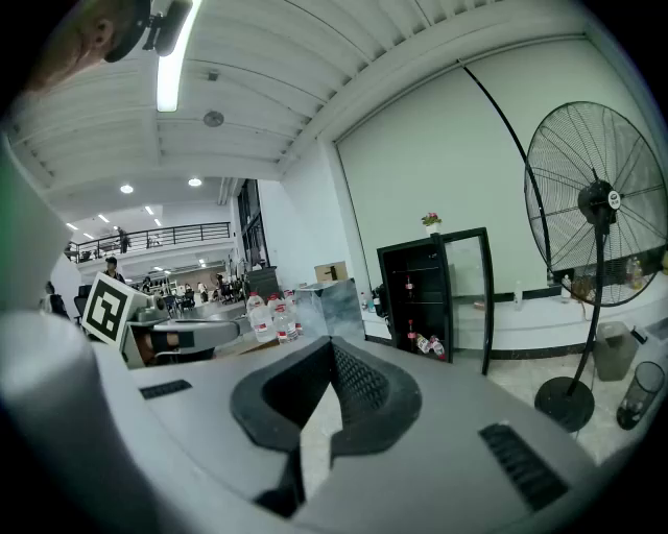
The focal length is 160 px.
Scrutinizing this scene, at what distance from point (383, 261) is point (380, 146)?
1.340 meters

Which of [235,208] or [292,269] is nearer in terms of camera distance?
[292,269]

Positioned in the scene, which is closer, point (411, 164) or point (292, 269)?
point (411, 164)

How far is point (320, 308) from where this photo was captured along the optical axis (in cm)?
139.0

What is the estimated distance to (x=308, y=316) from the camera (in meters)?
1.574

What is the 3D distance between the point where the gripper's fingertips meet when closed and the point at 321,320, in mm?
1396

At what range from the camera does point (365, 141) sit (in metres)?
1.535

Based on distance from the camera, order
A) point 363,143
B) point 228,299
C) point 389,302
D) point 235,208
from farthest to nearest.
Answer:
point 235,208
point 228,299
point 363,143
point 389,302

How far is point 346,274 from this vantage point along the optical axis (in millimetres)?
1818

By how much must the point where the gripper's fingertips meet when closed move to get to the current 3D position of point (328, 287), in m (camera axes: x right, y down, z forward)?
(-0.047, 0.182, 1.347)

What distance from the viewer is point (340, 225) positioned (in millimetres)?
1769

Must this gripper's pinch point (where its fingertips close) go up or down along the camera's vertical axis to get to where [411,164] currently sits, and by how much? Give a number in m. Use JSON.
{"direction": "up", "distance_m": 0.970}

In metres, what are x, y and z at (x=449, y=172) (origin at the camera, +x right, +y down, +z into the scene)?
(0.957, -0.746, 1.026)

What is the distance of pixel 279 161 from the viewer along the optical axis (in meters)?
2.442

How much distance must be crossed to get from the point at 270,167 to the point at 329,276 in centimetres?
223.6

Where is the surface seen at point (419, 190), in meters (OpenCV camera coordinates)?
(0.773, -0.655, 1.254)

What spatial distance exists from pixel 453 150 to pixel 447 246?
0.971m

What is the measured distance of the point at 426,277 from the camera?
101.7cm

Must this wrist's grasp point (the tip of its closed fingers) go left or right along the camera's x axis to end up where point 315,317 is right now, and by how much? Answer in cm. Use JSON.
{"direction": "left", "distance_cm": 17.2}

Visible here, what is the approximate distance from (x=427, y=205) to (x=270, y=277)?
8.107 ft

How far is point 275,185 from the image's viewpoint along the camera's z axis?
285.2cm

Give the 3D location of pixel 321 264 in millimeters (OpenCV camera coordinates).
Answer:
(-164, 29, 2130)

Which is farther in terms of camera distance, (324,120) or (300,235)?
(300,235)

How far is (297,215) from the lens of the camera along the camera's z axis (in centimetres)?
237.8

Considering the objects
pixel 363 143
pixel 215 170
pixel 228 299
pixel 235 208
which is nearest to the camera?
pixel 363 143

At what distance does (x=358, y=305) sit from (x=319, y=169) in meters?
1.764

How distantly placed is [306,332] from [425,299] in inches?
50.07
